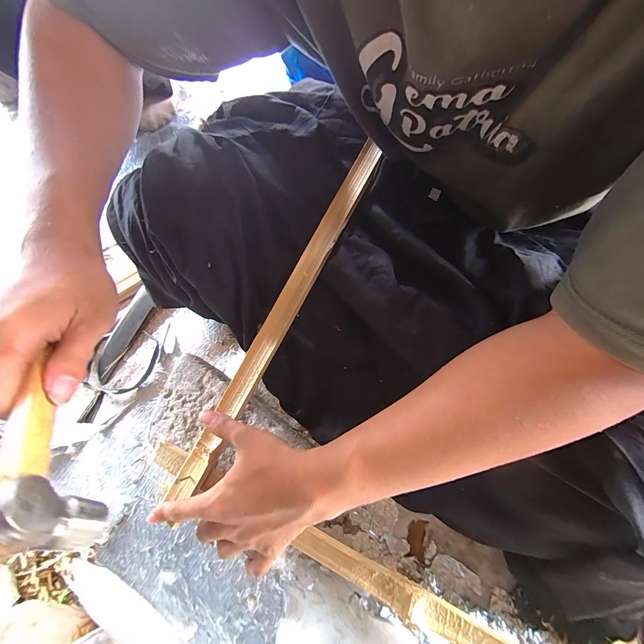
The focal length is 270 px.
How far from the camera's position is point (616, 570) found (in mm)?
178

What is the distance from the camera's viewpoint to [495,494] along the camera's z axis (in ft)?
0.836

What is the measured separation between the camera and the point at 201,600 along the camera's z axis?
324mm

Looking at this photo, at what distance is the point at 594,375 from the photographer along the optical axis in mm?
159

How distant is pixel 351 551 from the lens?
253mm

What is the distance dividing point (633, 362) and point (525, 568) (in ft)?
0.876

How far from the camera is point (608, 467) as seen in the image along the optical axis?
178 millimetres

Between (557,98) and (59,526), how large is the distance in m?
0.359

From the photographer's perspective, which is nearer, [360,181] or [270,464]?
[270,464]

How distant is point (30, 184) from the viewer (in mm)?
1184

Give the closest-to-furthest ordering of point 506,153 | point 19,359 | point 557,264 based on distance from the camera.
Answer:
point 19,359
point 506,153
point 557,264

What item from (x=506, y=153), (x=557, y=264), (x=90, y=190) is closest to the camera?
(x=506, y=153)

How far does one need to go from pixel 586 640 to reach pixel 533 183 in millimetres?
430

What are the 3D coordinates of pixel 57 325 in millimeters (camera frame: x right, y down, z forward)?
(-176, 2, 180)

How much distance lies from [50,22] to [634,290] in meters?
0.453

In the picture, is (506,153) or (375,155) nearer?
(506,153)

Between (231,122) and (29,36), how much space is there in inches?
6.53

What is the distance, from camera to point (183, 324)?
1.502ft

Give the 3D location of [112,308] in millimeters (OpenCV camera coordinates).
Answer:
(-163, -11, 213)

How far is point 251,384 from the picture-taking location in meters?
0.295

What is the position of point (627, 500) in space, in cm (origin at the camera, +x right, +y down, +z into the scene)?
(18.6, 10.9, 16.5)

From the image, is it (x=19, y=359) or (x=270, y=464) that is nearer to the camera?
(x=19, y=359)

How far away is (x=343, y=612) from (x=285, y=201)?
0.463 m
